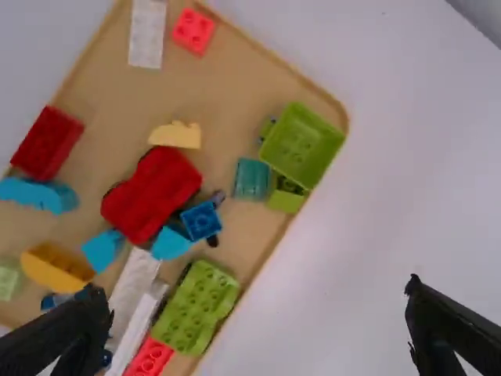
Against the orange-yellow block @ (56, 268), is the pale yellow block @ (176, 135) down or up in the picture?
up
If the gripper moves 5 inches straight forward, do its fingertips overshoot the position level with the pale yellow block @ (176, 135)?
no
Which way along the image's horizontal axis does the orange-yellow block @ (56, 268) need to go to meet the pale yellow block @ (176, 135)? Reply with left or right.
right
